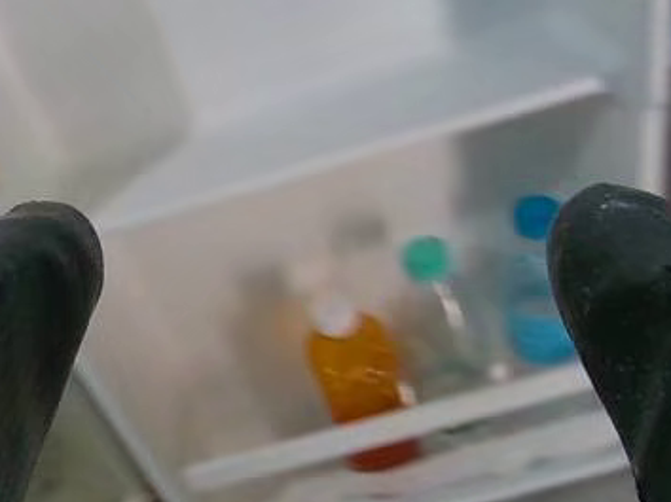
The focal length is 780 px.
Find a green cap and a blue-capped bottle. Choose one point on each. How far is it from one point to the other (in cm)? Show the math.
Green cap: at (425, 256), depth ≈ 50.3 cm
Blue-capped bottle: at (539, 336), depth ≈ 52.9 cm
Gap in the image plane ≈ 10.1 cm
Depth gap = 52.9 - 50.3 = 2.6 cm
Straight-line distance = √(gap in the image plane² + depth gap²) = √(10.1² + 2.6²) = 10.4 cm
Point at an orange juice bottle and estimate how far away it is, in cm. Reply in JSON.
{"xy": [353, 351], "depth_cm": 52.8}
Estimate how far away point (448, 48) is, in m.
0.442
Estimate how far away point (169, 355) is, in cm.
56.3
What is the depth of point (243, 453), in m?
0.558
